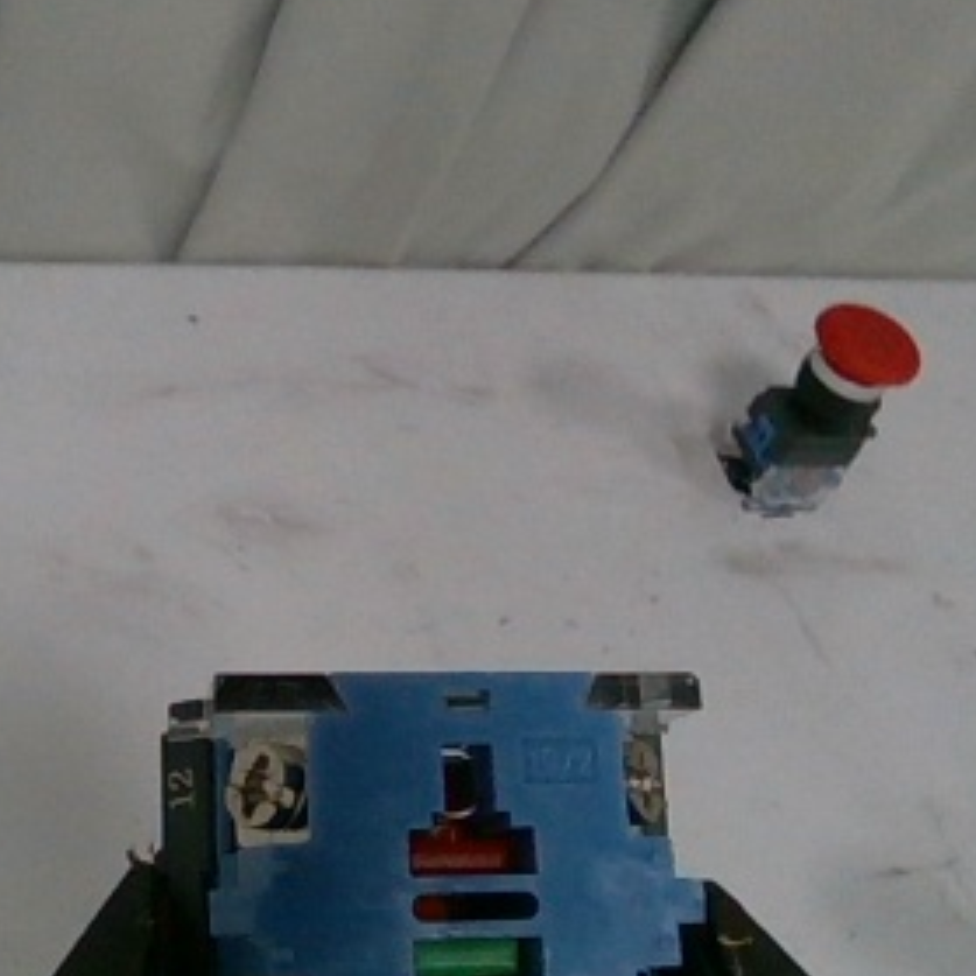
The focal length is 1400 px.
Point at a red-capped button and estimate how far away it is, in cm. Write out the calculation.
Pixel: (865, 348)
Endpoints: (820, 346), (914, 346)
Size in the image = 914 − 820 = 94 px
True size ≈ 3.2 cm
Depth = focal length × true size / size in the image = 1400 × 3.2 / 94 = 47.7 cm
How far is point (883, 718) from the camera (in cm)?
46.6
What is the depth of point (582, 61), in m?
0.458
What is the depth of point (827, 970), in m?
0.403
